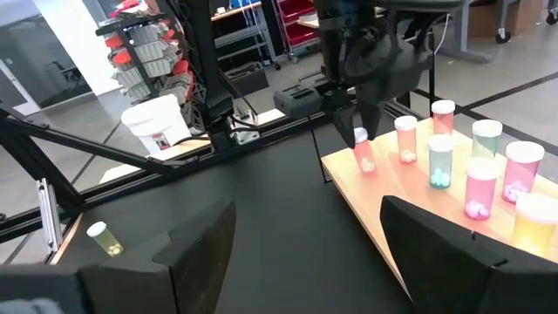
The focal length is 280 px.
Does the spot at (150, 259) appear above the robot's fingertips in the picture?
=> No.
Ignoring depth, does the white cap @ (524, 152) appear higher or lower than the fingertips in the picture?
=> The white cap @ (524, 152) is higher in the picture.
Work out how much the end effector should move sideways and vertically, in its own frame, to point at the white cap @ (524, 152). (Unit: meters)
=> It's 0.216 m right and 0.030 m down.
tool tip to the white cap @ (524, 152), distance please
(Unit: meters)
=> approx 0.265 m
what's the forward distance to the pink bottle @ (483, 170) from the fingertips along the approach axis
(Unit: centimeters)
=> Around 14.0 cm to go.
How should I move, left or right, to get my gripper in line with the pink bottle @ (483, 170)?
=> Looks like right.
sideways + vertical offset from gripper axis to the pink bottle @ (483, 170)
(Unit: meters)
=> Go 0.175 m right and 0.045 m down.
